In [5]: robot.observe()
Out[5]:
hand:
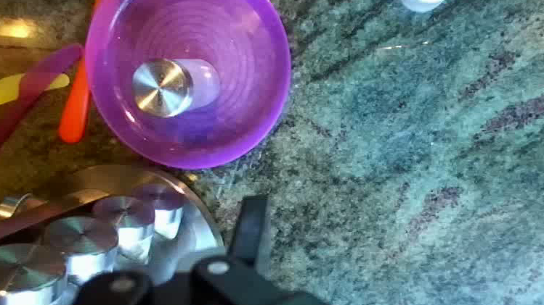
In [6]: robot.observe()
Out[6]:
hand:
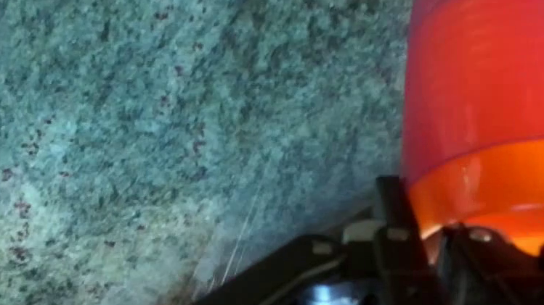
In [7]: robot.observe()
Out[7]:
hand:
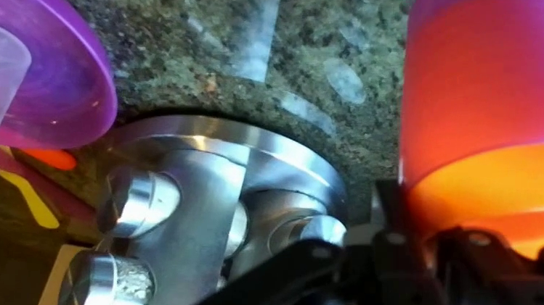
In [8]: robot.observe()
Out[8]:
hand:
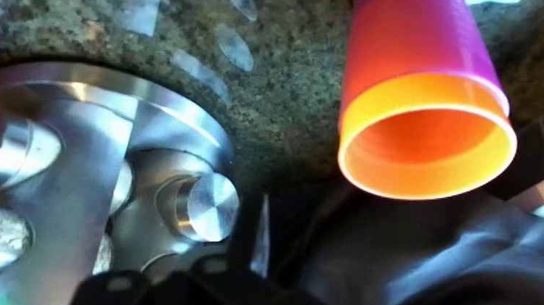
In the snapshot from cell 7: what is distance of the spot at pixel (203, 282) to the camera 32.5 centimeters
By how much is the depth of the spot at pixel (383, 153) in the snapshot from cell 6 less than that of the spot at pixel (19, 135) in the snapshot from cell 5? 23.7 centimeters
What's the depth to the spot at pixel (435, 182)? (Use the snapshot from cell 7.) 14.1 centimeters
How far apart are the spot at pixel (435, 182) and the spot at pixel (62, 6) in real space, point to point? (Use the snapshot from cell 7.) 21.6 centimeters
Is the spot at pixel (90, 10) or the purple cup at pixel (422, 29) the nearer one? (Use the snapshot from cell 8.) the purple cup at pixel (422, 29)
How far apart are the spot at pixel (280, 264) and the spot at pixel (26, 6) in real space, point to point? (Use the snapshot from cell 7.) 24.5 centimeters
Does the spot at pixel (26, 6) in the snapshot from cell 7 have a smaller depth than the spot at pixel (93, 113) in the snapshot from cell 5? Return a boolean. true
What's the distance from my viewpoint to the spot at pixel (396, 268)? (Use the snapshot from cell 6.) 10.8 centimeters
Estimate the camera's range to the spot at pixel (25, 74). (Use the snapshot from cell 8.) 33.6 centimeters
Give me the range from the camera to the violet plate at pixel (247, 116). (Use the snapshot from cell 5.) 49.0 centimeters
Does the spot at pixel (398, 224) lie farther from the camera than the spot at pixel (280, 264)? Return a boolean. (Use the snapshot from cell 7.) true
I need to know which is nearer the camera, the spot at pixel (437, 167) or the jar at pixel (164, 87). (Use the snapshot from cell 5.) the jar at pixel (164, 87)
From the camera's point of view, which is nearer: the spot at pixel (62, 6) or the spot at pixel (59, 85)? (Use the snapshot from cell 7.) the spot at pixel (62, 6)
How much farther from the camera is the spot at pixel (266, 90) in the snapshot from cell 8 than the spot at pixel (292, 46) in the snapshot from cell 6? 7.0 centimeters
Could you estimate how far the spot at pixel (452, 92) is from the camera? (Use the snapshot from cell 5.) 45.9 centimeters
